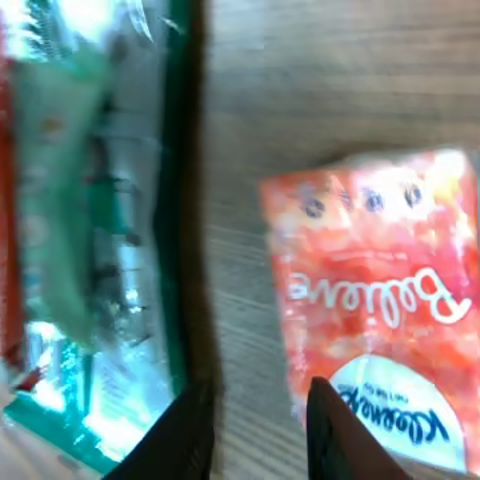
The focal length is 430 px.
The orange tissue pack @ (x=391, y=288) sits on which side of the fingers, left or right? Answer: right
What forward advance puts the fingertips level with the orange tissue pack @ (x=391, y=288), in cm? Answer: 1.3 centimeters
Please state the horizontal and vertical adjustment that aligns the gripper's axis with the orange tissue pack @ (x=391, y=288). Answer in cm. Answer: right 3.0 centimeters, up 2.0 centimeters
